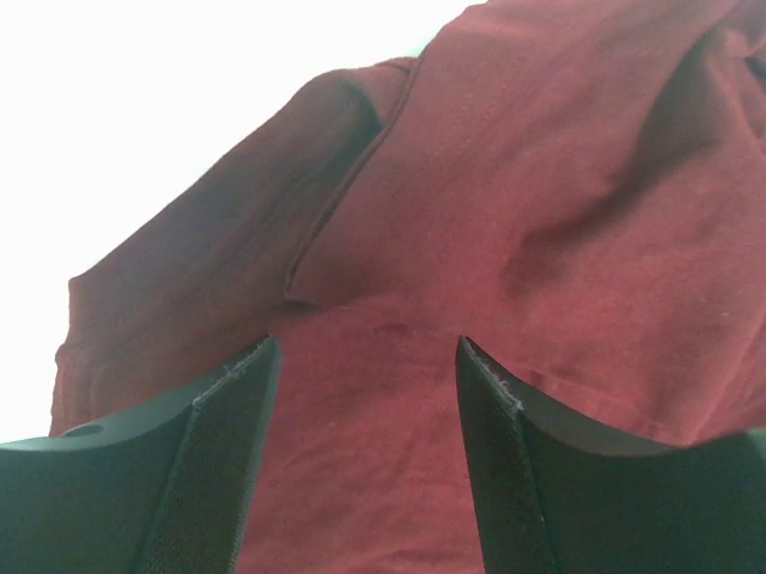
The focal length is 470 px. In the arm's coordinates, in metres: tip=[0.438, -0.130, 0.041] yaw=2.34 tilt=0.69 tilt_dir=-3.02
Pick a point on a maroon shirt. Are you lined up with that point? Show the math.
Maroon shirt: pixel (504, 215)
Going straight down, the gripper lands at: (340, 320)
Gap right in the image: about 0.061 m
Gap up in the image: about 0.034 m
Image right, in the arm's axes = (cos(yaw), sin(yaw)) = (cos(2.34), sin(2.34)) = (-0.696, 0.718)
Image up, in the arm's axes = (-sin(yaw), cos(yaw)) = (-0.718, -0.696)
Move = gap right * image right + gap up * image up = 0.061 * (-0.696, 0.718) + 0.034 * (-0.718, -0.696) = (-0.067, 0.020) m
Target = tip + move = (0.438, -0.130) + (-0.067, 0.020) = (0.371, -0.110) m
Length of the move = sqrt((-0.067)^2 + 0.020^2) = 0.070 m
Lined up (within 0.02 m)? 0.070 >= 0.02, so no
